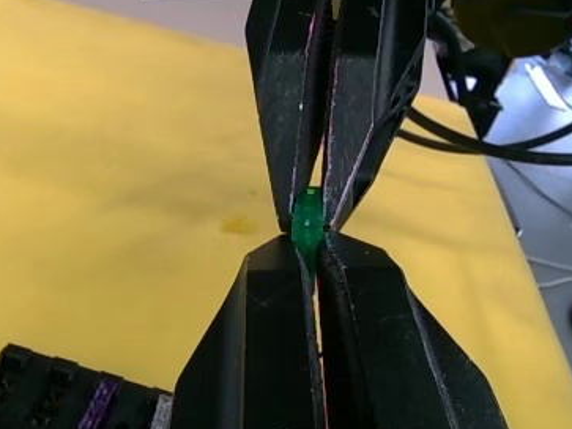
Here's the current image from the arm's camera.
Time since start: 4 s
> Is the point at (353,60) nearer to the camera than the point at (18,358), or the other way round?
point at (353,60)
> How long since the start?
4 s
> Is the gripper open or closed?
Closed on a small object
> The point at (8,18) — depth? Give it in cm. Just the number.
44.0
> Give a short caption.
A black gripper holding a small green piece over a yellow surface.
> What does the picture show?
Black gripper fingers hold a small translucent green piece above a yellow surface, with a black strip holding small parts at the lower left and dark cables at the upper right.
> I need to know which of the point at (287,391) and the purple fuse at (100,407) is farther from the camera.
purple fuse at (100,407)
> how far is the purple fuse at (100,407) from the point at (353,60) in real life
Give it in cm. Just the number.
12.6
